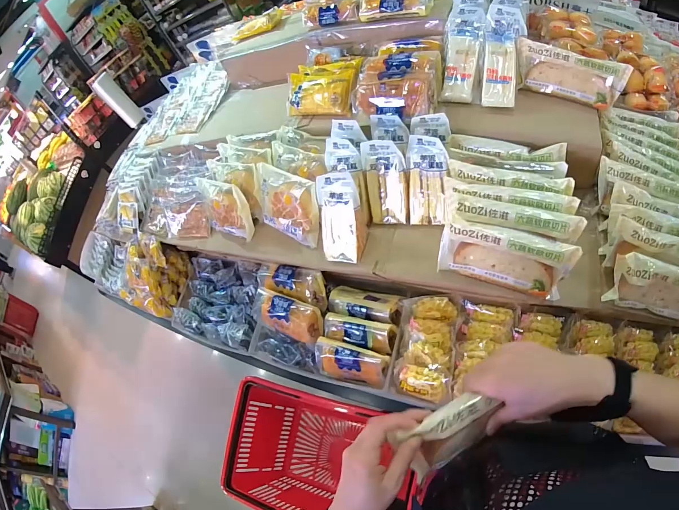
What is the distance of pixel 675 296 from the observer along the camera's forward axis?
0.315 meters

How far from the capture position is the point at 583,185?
0.463m

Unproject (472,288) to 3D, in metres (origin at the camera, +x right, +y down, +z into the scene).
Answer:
(0.205, 0.051, 0.510)

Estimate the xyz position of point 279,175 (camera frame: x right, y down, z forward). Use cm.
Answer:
(-11.1, -14.1, 61.0)

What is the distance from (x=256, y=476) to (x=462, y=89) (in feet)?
3.434

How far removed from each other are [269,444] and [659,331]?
3.312ft

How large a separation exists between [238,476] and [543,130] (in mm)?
1045

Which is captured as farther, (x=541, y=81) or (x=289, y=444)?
(x=289, y=444)

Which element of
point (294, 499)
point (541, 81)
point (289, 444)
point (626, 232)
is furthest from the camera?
point (289, 444)

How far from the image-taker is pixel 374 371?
0.606 metres

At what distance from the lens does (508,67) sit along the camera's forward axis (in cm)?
46.9

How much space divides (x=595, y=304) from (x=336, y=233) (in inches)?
16.59

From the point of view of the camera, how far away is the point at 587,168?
1.450 feet

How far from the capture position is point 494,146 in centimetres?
49.1

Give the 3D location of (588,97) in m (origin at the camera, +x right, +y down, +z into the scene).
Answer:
(0.398, -0.286, 0.436)

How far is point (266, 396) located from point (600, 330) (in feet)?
2.744

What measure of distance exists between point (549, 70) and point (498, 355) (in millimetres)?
483

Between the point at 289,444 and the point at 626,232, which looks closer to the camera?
the point at 626,232

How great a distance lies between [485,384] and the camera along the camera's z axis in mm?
297

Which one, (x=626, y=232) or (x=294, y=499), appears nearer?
(x=626, y=232)

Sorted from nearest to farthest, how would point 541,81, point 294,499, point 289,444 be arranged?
point 541,81 → point 294,499 → point 289,444

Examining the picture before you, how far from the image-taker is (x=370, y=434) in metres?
0.292

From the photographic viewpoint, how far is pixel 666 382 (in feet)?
0.631
